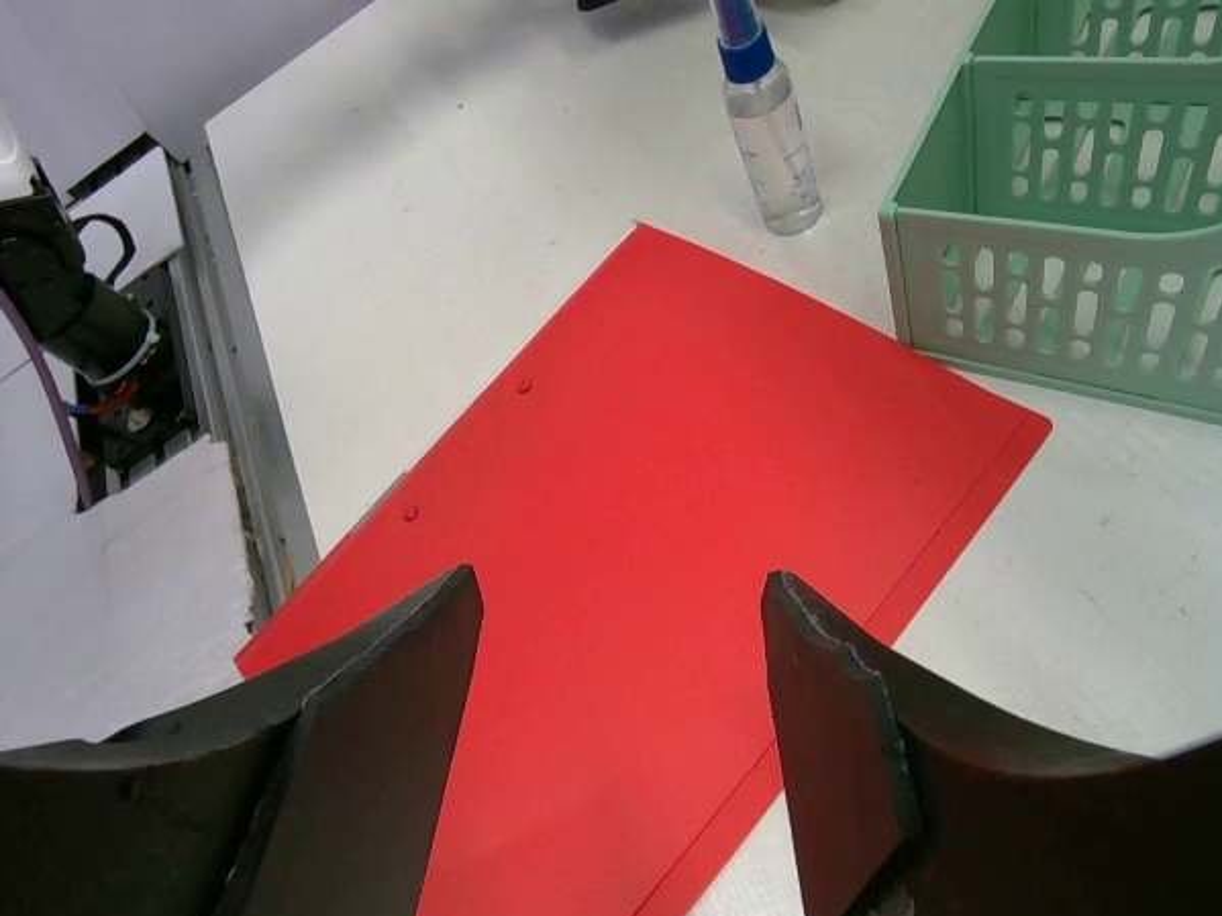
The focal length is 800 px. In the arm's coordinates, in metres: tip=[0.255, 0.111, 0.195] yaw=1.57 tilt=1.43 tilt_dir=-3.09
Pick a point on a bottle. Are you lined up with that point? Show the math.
Bottle: at (764, 113)
Spot straight below the gripper: (793, 782)
Offset right in the picture ≈ 0.025 m, ignoring height (the point only appears left of the landing spot because of the viewpoint)
Offset up in the picture ≈ 0.274 m
Picture right, in the arm's axes = (cos(yaw), sin(yaw)) = (cos(1.57), sin(1.57)) = (0.001, 1.000)
Picture up, in the arm's axes = (-sin(yaw), cos(yaw)) = (-1.000, 0.001)
Move = offset right × picture right + offset up × picture up = 0.025 × (0.001, 1.000) + 0.274 × (-1.000, 0.001) = (-0.274, 0.025) m
New position = tip + move = (0.255, 0.111) + (-0.274, 0.025) = (-0.019, 0.136) m
Distance to move = √((-0.274)² + 0.025²) = 0.275 m
Lined up (within 0.02 m)? 0.275 ≥ 0.02, so no
